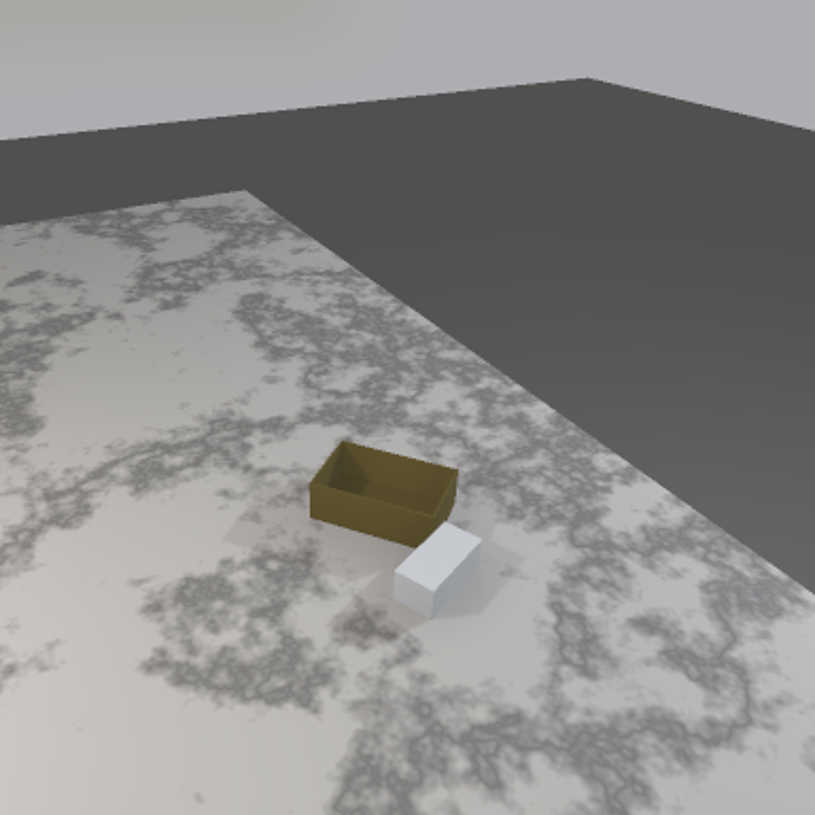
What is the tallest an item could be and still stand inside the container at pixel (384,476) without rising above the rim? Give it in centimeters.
~4 cm

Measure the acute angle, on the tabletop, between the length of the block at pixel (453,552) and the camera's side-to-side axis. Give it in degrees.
~56 degrees

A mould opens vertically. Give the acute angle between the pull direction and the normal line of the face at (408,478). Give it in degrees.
~89 degrees

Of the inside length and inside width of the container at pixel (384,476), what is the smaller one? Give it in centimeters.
~7 cm

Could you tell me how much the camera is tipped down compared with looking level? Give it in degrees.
~32 degrees

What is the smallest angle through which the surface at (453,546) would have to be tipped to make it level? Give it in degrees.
~0 degrees

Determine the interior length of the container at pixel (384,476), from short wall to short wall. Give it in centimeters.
~11 cm

